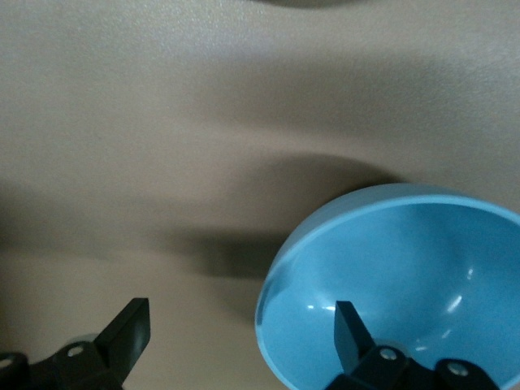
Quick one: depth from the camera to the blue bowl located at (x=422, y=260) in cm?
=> 18.6 cm
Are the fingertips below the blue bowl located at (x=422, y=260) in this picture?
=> yes
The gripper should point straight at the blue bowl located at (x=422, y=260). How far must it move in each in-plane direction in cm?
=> right 10.5 cm and up 2.3 cm
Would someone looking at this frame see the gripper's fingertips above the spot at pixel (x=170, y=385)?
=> yes
